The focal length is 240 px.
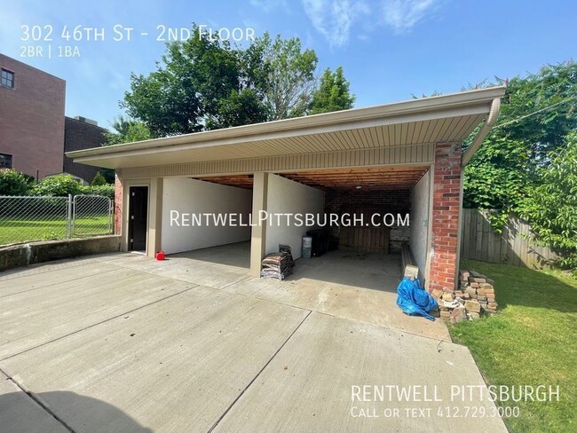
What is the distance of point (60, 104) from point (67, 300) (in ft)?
75.1

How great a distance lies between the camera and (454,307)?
3.50 metres

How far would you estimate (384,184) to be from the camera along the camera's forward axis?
733cm

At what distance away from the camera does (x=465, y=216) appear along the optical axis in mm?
7297

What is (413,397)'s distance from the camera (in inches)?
80.5

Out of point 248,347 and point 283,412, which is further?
point 248,347

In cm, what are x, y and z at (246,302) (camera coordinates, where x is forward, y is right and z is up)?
(401, -70, -143)

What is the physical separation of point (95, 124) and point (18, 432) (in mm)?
29417

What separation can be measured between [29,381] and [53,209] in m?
10.0

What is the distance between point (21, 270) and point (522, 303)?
982 cm

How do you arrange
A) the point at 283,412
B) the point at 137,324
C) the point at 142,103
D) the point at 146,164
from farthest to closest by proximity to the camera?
the point at 142,103, the point at 146,164, the point at 137,324, the point at 283,412

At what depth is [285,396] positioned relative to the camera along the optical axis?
203cm

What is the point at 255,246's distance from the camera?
5578 mm

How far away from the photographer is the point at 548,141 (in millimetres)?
9633

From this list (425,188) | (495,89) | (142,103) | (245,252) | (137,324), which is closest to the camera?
(495,89)

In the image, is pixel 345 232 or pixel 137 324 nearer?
pixel 137 324

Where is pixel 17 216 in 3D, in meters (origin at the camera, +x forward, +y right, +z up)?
(8.63, -9.75, 0.02)

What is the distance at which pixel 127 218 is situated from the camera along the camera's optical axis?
762 centimetres

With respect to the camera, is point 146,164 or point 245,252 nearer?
point 146,164

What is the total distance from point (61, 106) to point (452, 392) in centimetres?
2719

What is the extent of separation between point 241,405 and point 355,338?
63.5 inches

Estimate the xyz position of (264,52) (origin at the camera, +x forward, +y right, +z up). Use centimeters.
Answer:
(1712, -174, 1168)

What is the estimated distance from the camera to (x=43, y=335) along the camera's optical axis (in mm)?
2791
